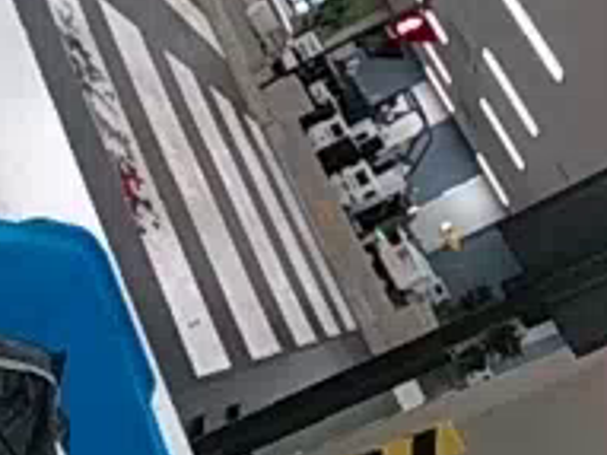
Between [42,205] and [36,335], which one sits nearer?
[36,335]

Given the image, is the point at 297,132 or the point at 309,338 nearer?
the point at 309,338

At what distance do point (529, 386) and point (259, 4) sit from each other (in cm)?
653.2

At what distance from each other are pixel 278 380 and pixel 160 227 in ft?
3.53

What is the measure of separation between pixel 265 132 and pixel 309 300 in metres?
2.41

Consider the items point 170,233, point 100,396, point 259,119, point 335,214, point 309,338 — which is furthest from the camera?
point 335,214

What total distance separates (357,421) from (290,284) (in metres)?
0.99

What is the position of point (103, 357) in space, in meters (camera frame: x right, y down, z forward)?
(-0.135, 0.088, 0.457)

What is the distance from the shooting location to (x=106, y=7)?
3.83 metres

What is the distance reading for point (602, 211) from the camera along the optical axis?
64.69 inches

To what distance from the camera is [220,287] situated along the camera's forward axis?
3439 mm

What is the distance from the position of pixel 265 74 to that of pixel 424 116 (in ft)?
10.24

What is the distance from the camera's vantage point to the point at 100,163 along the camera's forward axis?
2.73 m

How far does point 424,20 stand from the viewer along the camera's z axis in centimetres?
689.1

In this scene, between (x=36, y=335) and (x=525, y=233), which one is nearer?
(x=36, y=335)

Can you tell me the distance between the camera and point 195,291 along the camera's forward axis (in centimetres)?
309.9

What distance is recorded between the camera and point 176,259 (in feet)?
10.00

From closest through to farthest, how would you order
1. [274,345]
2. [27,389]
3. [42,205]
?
[27,389]
[42,205]
[274,345]

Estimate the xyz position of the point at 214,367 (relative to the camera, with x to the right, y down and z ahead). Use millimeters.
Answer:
(-377, 577, 2884)

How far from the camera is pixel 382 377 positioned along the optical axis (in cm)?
165.6

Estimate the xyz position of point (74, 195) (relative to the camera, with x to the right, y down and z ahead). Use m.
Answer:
(-0.226, -0.030, 0.655)

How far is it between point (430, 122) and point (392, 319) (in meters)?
3.53

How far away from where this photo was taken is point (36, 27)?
9.020 ft
